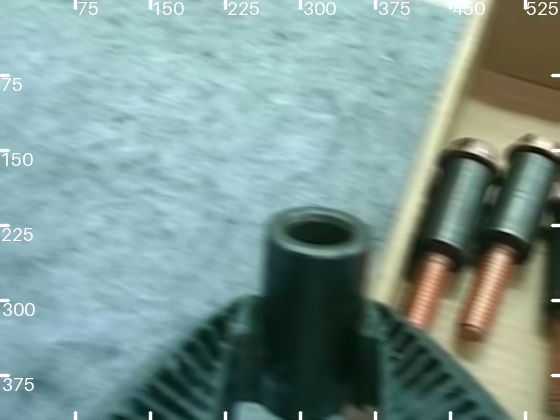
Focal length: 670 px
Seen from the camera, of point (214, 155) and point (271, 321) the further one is point (214, 155).
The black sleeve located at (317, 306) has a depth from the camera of 0.114 metres.
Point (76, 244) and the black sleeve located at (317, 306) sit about 0.123 metres from each other.
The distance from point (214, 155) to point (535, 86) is 0.128 metres.
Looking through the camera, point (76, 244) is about 0.216 metres away.
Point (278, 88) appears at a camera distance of 0.254 metres.
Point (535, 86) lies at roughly 0.255 metres from the camera.
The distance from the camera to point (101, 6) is 0.277 metres.
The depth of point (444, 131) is 0.180 metres.
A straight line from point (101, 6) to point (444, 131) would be 0.163 metres long.
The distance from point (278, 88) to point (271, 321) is 0.150 metres.
